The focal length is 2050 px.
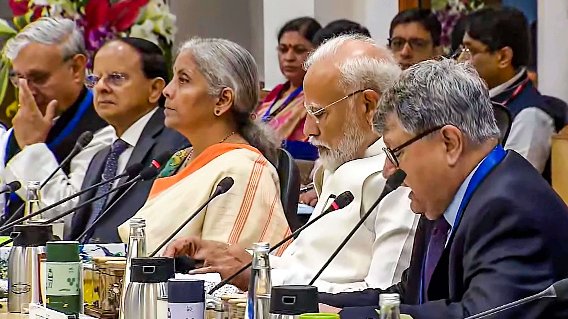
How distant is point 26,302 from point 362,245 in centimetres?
79

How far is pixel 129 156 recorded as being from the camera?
707 centimetres

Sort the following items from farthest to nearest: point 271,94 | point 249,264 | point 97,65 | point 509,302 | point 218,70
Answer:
point 271,94
point 97,65
point 218,70
point 249,264
point 509,302

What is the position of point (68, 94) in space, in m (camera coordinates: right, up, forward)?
(-0.87, 0.26, 8.27)

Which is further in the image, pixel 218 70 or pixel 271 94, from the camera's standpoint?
pixel 271 94

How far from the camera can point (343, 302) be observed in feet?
13.4

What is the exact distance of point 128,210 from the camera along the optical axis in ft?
21.0

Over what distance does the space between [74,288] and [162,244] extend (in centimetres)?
83

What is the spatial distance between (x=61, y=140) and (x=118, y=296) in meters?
4.12

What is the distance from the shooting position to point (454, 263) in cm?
367

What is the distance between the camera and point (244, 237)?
534 centimetres

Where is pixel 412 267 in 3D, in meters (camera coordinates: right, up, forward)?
(0.25, -0.21, 4.02)

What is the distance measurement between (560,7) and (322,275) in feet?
12.1

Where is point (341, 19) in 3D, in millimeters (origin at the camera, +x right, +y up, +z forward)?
(279, 686, 10000)

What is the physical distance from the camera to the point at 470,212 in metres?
3.62

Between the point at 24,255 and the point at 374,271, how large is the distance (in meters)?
0.74

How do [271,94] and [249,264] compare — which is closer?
[249,264]

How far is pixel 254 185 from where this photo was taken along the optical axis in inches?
217

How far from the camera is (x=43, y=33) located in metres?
8.38

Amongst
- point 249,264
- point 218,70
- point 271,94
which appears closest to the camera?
point 249,264

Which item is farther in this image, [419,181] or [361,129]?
[361,129]

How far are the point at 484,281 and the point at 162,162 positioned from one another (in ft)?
7.56

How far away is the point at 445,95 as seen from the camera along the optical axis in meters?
3.77
